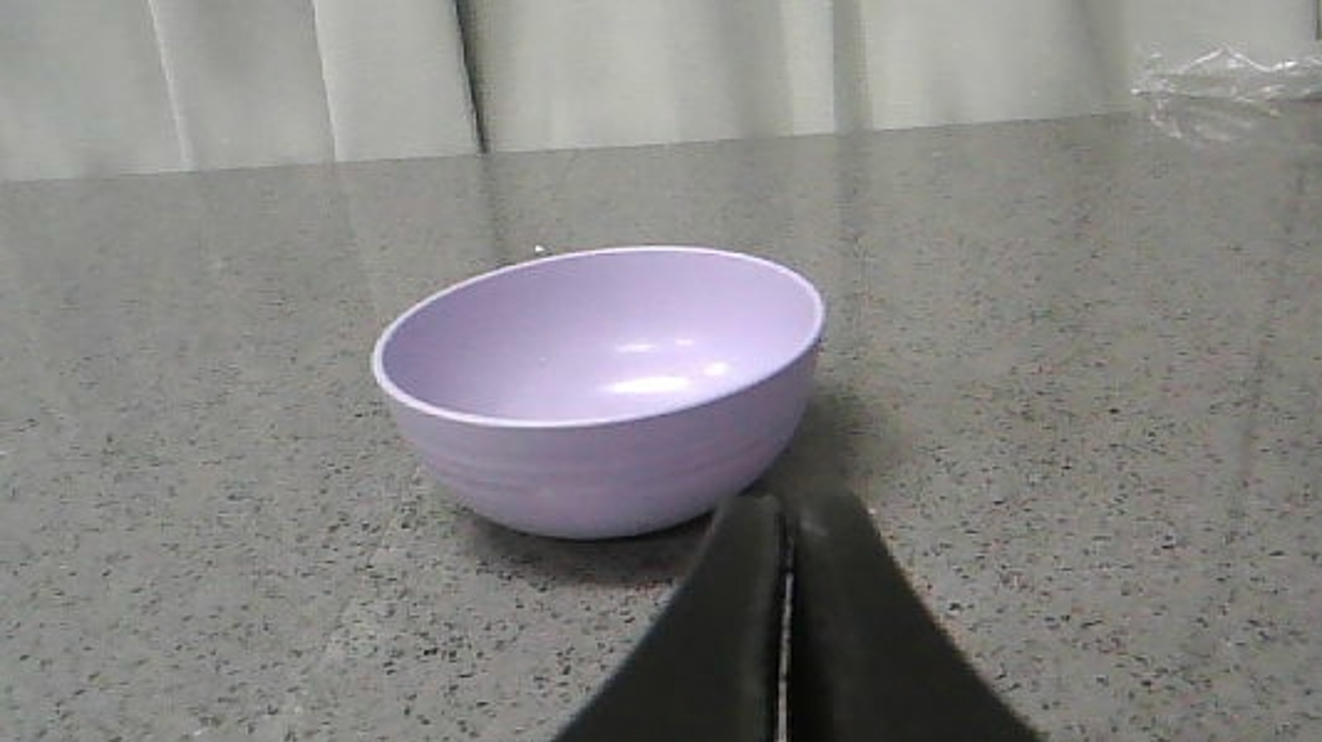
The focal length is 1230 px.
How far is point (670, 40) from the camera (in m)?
0.811
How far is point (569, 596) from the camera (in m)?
0.342
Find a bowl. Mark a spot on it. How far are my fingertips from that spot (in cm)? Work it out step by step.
Where the fingertips would meet: pixel (793, 591), depth ≈ 12.0 cm
Bowl: pixel (586, 393), depth ≈ 41.9 cm
Ahead = object depth − fingertip depth = 41.9 − 12.0 = 29.9 cm
Right of the fingertips ≈ -7.0 cm
Down from the fingertips ≈ 0.7 cm
Total distance = √(ahead² + right² + down²) = √(29.9² + (-7.0)² + 0.7²) = 30.7 cm
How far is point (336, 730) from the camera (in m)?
0.298
